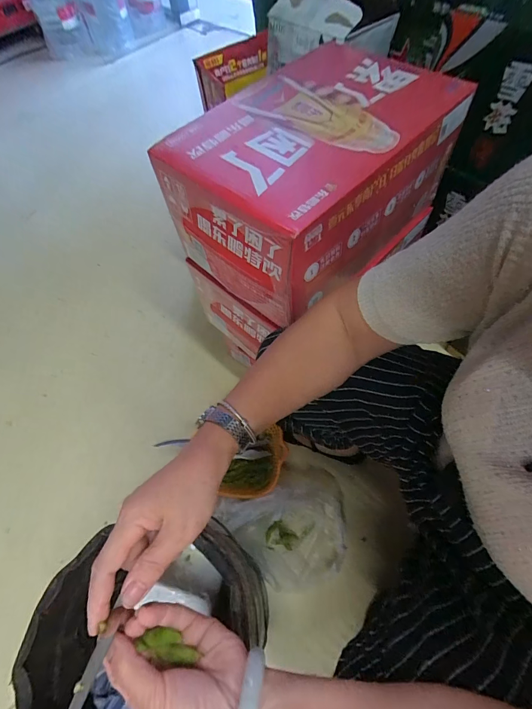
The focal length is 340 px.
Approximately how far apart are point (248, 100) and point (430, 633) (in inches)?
26.68

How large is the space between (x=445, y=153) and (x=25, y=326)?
112.7 centimetres

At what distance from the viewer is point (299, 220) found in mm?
371

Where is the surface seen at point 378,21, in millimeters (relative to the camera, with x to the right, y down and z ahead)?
(208, -615, 620)

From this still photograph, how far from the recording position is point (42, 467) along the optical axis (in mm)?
837

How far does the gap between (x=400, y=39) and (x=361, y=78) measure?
0.313 metres

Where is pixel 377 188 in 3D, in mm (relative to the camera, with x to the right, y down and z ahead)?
(141, -209, 424)

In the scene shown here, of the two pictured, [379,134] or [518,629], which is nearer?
[518,629]

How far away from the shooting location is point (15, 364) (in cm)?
97.9

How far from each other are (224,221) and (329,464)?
582 millimetres

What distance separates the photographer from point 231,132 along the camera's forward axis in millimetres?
461

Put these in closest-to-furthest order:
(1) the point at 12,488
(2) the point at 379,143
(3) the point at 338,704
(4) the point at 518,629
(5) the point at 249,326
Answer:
(3) the point at 338,704 → (4) the point at 518,629 → (2) the point at 379,143 → (5) the point at 249,326 → (1) the point at 12,488

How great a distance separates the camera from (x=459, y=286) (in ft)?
0.852

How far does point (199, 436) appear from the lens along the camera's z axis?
0.308 m

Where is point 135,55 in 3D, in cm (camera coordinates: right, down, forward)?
(-69.6, -159.5, 179.1)

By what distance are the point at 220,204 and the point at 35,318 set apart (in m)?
0.873

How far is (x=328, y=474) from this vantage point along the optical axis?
0.762 metres

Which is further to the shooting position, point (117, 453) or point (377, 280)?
point (117, 453)

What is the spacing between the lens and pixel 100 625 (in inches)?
10.04

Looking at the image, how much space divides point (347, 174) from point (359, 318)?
17.9 centimetres

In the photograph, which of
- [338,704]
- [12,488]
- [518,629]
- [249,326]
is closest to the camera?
[338,704]

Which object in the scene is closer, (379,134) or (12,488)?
(379,134)

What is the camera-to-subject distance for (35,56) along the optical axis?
6.094 ft
